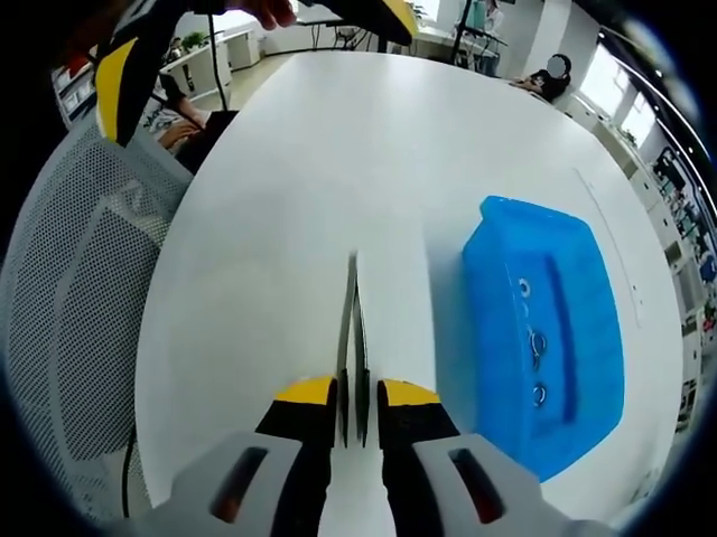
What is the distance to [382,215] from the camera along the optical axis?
179mm

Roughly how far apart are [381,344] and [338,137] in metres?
0.21

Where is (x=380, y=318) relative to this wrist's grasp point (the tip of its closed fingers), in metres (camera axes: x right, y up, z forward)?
(0.008, 0.034, 0.019)

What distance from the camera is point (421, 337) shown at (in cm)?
14.0

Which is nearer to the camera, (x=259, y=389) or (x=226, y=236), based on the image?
(x=259, y=389)

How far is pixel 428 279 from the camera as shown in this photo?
0.16m

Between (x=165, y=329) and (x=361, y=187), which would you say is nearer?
(x=165, y=329)

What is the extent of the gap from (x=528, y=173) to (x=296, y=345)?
1.045ft

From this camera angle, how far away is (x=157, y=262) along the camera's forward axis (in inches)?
5.95

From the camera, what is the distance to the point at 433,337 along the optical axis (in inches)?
5.52

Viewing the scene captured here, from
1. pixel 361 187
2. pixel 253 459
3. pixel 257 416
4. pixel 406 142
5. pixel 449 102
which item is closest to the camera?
pixel 253 459

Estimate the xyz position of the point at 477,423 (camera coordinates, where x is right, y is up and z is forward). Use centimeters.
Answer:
(7.4, -9.5, 11.4)

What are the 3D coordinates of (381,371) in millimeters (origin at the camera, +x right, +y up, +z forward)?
(12, -58, 130)

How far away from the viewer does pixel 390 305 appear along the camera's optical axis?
0.486 feet

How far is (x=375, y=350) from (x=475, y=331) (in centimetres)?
6.7

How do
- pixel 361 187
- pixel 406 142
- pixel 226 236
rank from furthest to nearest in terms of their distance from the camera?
pixel 406 142
pixel 361 187
pixel 226 236

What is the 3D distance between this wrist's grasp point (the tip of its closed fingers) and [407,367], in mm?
25

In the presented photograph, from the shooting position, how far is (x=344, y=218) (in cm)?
17.5

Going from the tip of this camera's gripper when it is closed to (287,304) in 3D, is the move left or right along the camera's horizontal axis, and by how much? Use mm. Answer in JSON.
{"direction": "left", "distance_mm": 51}

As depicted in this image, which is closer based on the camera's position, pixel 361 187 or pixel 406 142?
pixel 361 187

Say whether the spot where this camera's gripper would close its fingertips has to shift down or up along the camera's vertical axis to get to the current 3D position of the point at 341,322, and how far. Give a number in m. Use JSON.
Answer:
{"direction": "up", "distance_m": 0.032}

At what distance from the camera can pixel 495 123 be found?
28.1 centimetres

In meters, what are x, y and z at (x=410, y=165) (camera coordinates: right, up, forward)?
(0.048, 0.105, 0.208)

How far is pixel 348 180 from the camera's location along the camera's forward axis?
193 mm

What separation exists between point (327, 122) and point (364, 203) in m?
0.14

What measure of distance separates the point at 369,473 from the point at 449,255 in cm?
15.8

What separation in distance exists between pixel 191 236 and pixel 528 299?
28.1 centimetres
